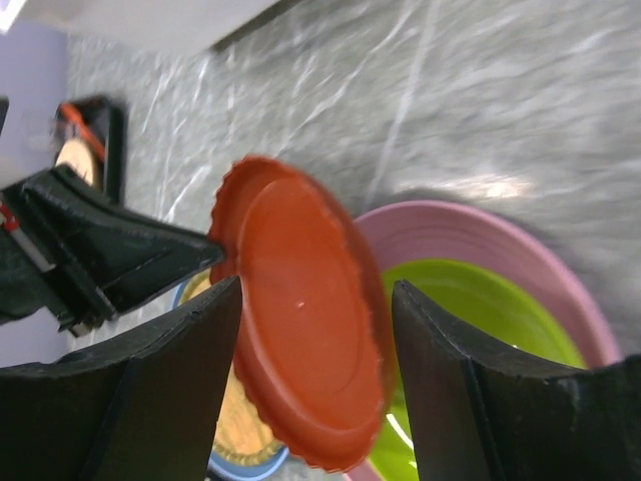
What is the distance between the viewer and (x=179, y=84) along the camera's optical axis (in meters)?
0.45

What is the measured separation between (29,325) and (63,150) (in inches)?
13.01

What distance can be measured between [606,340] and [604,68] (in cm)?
13.1

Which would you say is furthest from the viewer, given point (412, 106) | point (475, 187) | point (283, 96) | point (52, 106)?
point (52, 106)

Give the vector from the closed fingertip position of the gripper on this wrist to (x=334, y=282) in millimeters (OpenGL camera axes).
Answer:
(8, -3, -48)

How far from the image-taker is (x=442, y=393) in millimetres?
81

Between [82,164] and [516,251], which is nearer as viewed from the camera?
[516,251]

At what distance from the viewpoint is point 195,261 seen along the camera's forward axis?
0.27 m

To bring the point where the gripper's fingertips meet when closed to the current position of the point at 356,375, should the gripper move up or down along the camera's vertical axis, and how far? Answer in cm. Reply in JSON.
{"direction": "down", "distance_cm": 4.9}

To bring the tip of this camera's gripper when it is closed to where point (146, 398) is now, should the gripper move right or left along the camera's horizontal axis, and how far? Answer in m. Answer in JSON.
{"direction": "left", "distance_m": 0.029}

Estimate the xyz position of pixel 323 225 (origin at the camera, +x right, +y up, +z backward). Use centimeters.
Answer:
(-0.2, 0.6, -19.4)

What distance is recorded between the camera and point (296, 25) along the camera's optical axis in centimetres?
32.8

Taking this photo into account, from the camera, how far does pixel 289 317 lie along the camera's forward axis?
238 mm

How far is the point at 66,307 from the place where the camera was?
0.24 metres

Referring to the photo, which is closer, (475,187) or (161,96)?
(475,187)

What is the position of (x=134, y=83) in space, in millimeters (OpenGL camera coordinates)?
(-261, 209, -528)

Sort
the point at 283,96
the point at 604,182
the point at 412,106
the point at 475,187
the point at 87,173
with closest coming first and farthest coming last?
the point at 604,182
the point at 475,187
the point at 412,106
the point at 283,96
the point at 87,173

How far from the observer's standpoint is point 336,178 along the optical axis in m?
0.30

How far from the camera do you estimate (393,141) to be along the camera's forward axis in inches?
10.64

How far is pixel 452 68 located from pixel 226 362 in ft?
0.70

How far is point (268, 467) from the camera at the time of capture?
1.045 feet

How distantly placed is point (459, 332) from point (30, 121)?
865 mm

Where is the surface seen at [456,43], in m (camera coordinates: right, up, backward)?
(0.079, 0.120, -0.240)

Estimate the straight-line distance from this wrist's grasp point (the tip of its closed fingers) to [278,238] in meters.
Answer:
0.09

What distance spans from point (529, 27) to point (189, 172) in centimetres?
35.1

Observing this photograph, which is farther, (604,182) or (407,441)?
(407,441)
